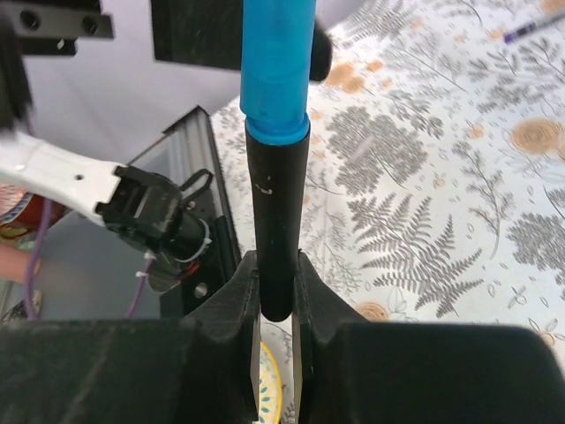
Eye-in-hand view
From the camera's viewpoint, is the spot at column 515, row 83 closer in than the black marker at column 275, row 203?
no
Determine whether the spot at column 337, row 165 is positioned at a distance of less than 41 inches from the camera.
yes
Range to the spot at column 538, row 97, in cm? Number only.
34.1
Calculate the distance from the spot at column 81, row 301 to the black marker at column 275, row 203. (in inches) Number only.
24.0
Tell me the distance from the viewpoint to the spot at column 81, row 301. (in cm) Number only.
58.1
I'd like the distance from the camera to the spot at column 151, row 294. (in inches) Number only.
19.6
